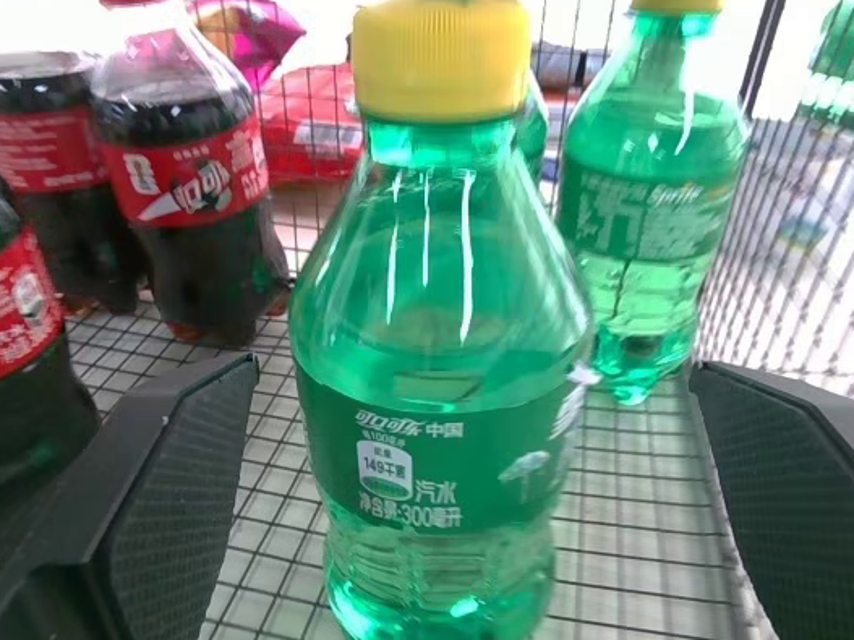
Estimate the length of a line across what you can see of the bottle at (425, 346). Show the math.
Real size: about 5.8 cm
Edge pixels: (297, 365), (589, 323)
Size in the image = sqrt((589 - 297)^2 + (365 - 323)^2) = 295 px
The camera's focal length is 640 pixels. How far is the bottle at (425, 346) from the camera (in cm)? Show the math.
Depth = focal length * real size / size in the image = 640 * 5.8 / 295 = 12.6 cm
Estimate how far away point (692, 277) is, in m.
0.245
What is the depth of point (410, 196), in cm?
11.2
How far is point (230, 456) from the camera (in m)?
0.089
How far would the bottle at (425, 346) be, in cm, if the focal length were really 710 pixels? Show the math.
Depth = focal length * real size / size in the image = 710 * 5.8 / 295 = 14.0 cm
